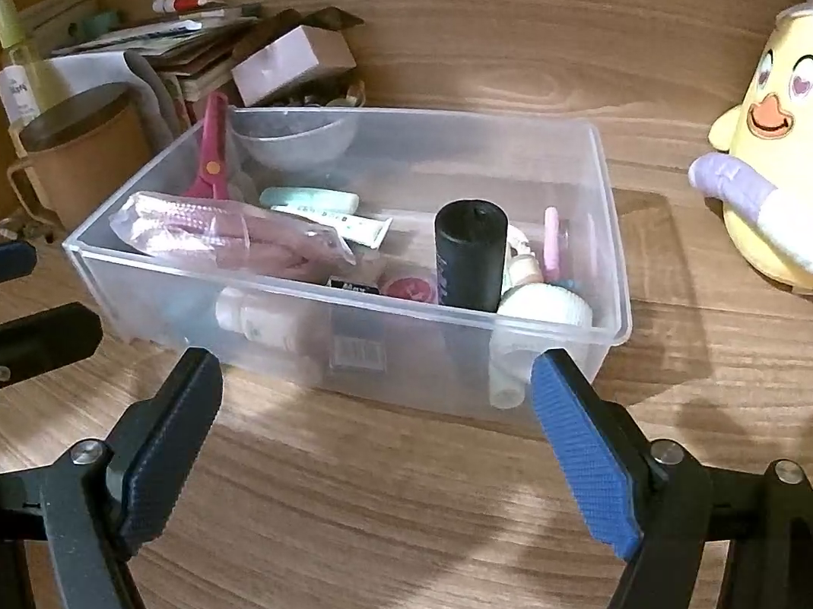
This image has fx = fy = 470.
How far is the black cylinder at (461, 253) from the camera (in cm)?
17.0
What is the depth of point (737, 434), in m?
0.159
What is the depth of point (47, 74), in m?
0.298
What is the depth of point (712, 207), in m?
0.290
